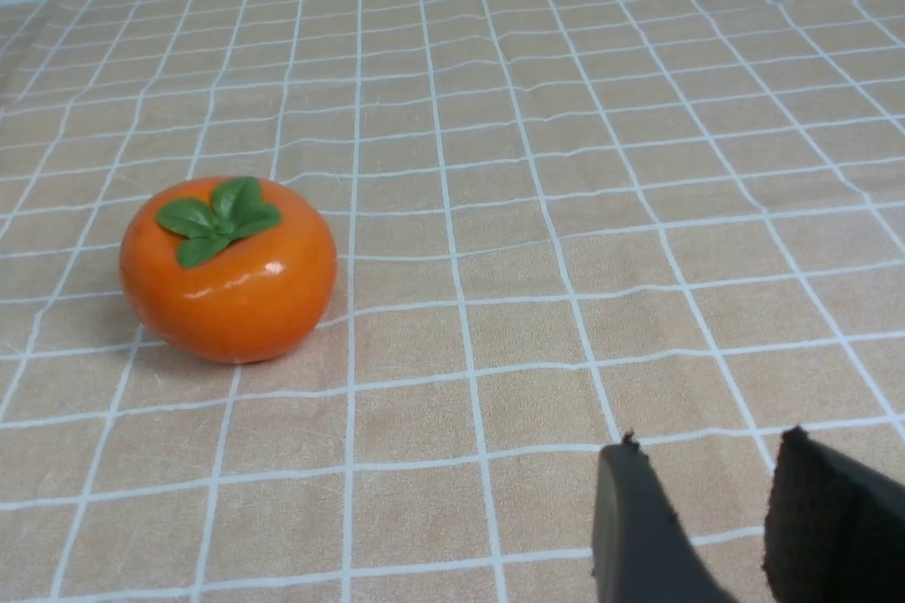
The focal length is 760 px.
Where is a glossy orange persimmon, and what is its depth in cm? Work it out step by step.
Pixel: (232, 308)
Endpoints: (120, 270), (336, 270)
Apparent size = 336 − 120 = 216 px
Physical size ≈ 8.4 cm
Distance from the camera = focal length × physical size ÷ apparent size = 760 × 8.4 ÷ 216 = 29.6 cm
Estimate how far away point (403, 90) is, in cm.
48.3
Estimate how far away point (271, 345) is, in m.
0.300
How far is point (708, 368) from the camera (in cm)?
29.2
